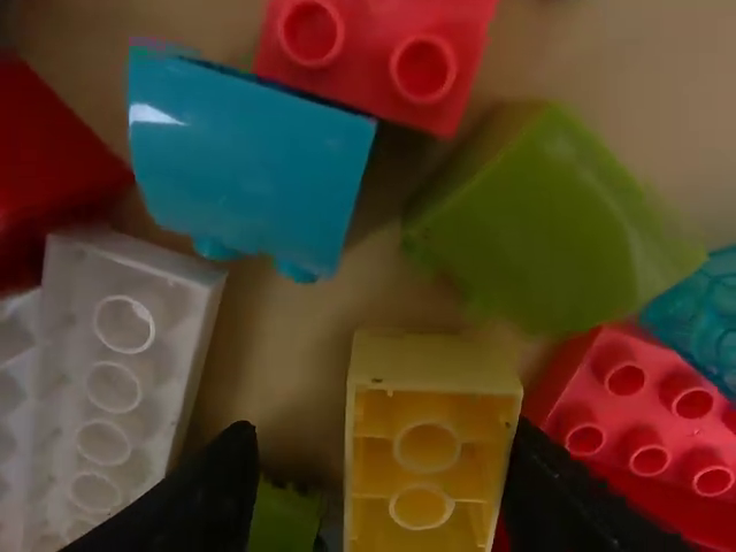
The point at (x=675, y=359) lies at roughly 9.2 cm from the camera.
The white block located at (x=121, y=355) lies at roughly 9.5 cm from the camera.
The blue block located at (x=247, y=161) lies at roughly 6.0 cm from the camera.
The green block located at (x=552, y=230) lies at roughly 6.5 cm from the camera.
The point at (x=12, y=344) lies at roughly 9.1 cm from the camera.
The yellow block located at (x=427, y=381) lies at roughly 8.3 cm from the camera.
